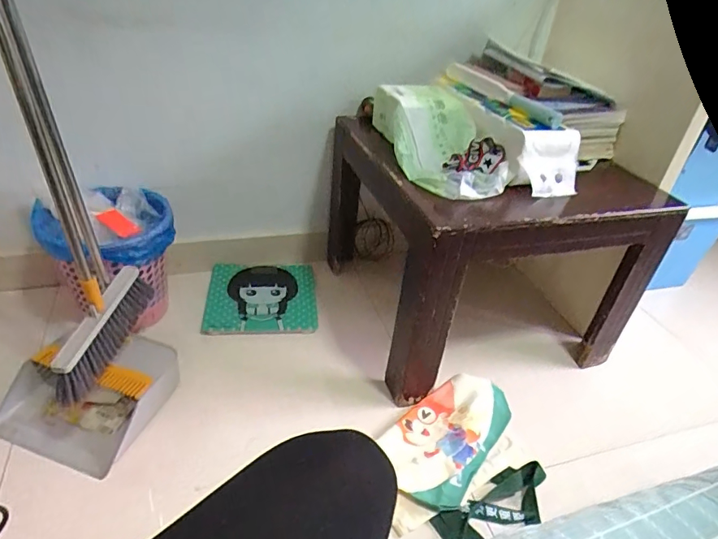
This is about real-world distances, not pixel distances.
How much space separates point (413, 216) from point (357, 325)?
381 mm

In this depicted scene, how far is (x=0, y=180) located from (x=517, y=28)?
48.79 inches

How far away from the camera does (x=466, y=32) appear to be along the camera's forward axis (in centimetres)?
117.7

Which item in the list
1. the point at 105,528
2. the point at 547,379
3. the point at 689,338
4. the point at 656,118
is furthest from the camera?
the point at 689,338

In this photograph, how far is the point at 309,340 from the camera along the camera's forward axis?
44.28 inches

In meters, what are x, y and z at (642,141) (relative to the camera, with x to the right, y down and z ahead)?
(0.611, -0.275, 1.029)

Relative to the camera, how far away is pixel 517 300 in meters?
1.249

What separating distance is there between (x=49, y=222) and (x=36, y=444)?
415 mm

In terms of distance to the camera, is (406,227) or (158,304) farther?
(158,304)

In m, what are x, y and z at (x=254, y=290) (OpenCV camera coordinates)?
(-0.265, 0.053, 1.214)

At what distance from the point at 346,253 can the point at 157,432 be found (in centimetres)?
62.0

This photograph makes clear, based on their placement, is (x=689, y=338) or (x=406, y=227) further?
(x=689, y=338)

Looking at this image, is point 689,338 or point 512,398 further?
point 689,338

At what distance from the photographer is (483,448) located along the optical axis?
0.910 m

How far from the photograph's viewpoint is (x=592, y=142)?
1073mm

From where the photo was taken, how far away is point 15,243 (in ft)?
3.465

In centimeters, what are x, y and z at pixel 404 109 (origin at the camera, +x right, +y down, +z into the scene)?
(9.3, -32.3, 97.0)

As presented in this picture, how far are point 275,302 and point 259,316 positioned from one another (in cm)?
5.7

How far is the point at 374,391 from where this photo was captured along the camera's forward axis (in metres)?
1.029

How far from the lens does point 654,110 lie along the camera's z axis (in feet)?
3.296

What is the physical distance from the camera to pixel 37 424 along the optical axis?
866mm

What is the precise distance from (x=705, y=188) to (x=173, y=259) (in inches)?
53.46

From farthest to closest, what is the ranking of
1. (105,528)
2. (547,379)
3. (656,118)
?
1. (547,379)
2. (656,118)
3. (105,528)
